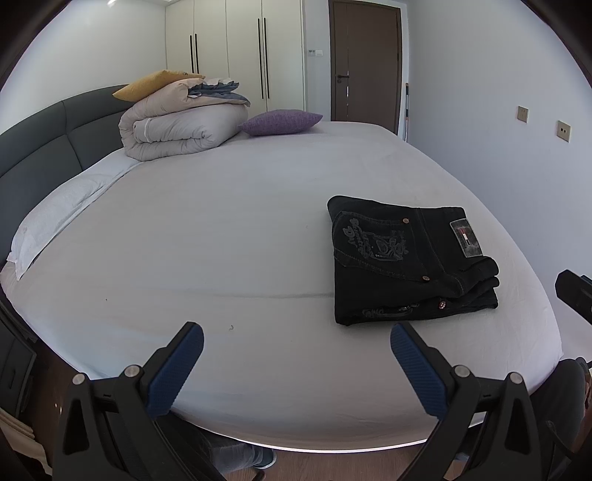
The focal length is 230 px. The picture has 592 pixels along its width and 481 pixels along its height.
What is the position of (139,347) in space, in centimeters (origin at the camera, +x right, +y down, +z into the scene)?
(-20.7, 11.9, 22.9)

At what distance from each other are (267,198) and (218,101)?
0.885m

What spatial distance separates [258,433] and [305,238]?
11.73 inches

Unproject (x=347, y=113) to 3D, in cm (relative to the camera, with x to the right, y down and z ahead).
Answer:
(63.2, -178.3, 240.1)

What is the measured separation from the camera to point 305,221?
42.4 cm

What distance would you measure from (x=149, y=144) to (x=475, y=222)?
1.445 metres

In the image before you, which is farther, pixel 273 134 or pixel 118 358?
pixel 273 134

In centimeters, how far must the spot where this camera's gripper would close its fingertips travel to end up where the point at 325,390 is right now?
12.1

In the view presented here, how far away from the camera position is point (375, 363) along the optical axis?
213 millimetres

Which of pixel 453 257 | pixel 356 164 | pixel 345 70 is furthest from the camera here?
pixel 345 70

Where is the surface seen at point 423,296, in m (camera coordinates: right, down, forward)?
(0.149, 0.048, 0.237)

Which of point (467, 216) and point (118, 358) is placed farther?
point (467, 216)

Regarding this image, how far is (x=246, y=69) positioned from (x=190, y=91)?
4.738 ft

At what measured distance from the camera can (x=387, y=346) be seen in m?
0.227

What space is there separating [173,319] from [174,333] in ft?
0.078

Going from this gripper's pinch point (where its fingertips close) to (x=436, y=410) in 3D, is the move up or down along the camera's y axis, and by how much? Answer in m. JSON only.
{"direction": "down", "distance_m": 0.025}

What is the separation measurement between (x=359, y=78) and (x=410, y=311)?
2931mm

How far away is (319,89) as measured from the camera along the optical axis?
2216 millimetres

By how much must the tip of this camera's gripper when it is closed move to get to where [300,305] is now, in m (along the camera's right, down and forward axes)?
(0.005, 0.026, 0.150)

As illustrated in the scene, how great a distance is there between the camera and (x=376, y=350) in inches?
8.83

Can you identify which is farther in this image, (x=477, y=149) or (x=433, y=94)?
(x=433, y=94)

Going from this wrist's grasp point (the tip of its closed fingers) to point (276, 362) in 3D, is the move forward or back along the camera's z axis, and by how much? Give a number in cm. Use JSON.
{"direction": "forward", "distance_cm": 9.2}

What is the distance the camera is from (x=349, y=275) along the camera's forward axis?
265 millimetres

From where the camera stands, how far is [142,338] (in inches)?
9.40

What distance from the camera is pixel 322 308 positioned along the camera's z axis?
275 mm

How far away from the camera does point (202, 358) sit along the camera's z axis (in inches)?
8.87

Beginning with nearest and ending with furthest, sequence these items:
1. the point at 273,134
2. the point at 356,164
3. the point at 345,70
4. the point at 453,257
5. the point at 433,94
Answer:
the point at 453,257, the point at 356,164, the point at 273,134, the point at 433,94, the point at 345,70
